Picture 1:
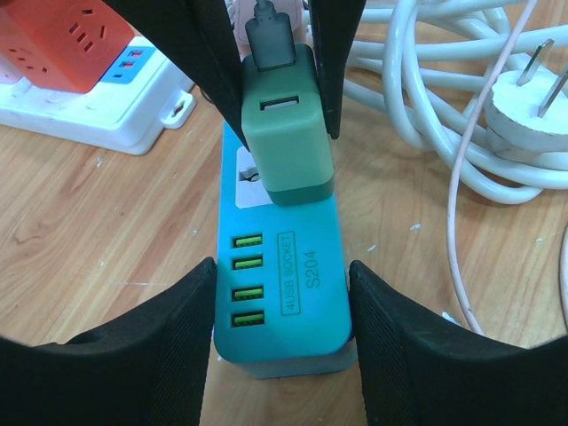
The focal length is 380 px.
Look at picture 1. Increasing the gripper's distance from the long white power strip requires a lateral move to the right.
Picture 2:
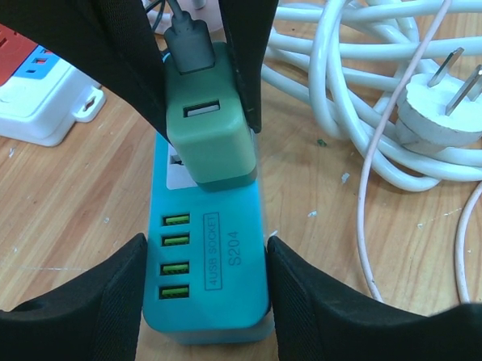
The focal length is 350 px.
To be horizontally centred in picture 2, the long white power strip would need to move right.
